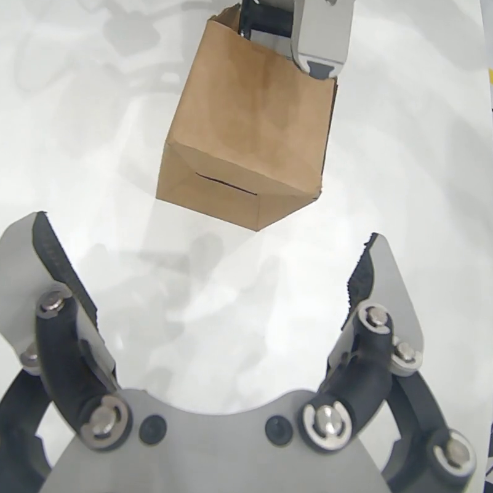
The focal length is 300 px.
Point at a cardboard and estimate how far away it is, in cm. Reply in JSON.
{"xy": [247, 139], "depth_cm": 14.1}
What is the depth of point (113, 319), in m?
0.177
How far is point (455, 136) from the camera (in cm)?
32.3
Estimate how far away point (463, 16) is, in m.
0.399
